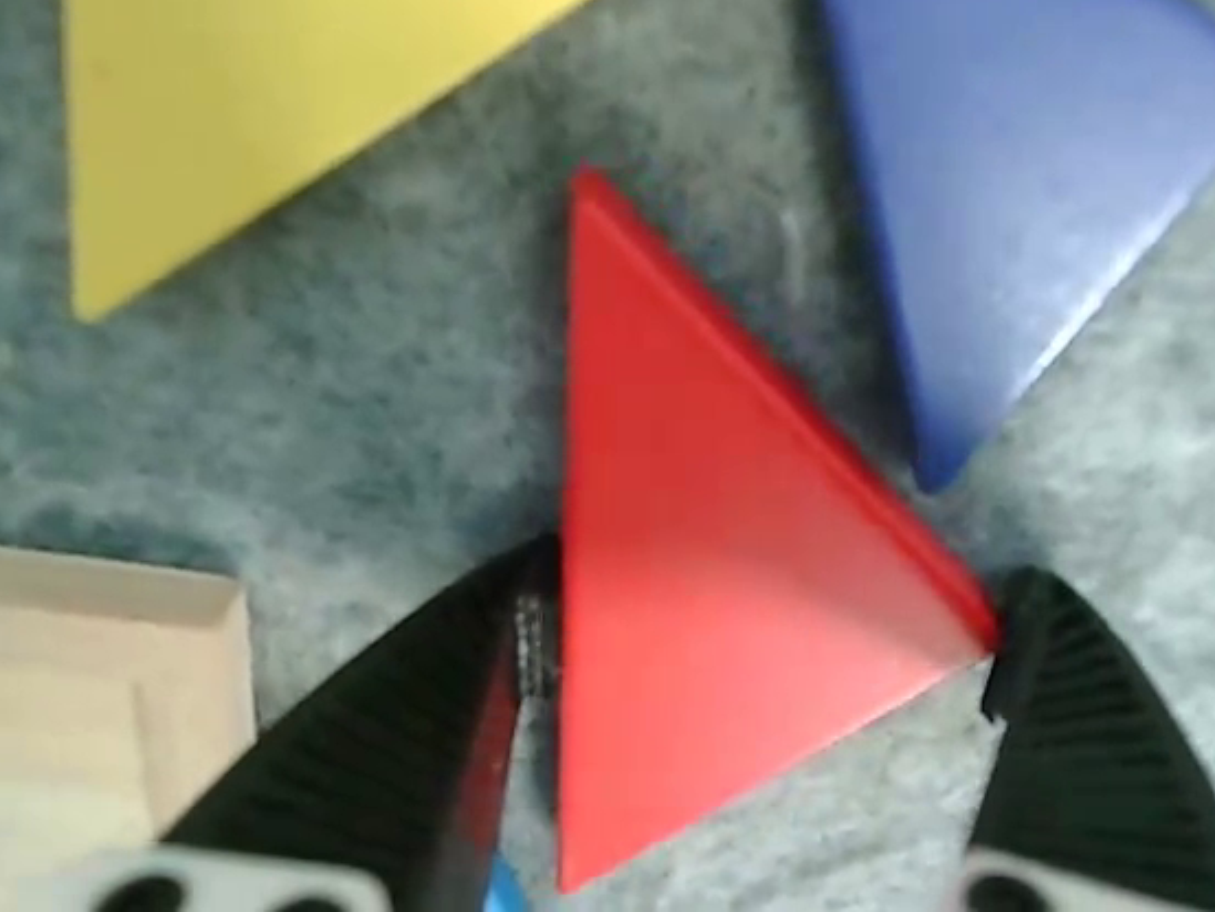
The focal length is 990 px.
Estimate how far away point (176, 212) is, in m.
0.086
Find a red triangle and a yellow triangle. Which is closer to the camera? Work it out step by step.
Red triangle: at (759, 603), depth ~ 10.3 cm
Yellow triangle: at (266, 9), depth ~ 7.8 cm
Comparison: 7.8 < 10.3
Closer: yellow triangle
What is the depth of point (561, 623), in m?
0.109
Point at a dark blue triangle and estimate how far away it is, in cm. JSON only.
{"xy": [1042, 99], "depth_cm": 8.0}
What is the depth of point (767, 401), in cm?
9.1
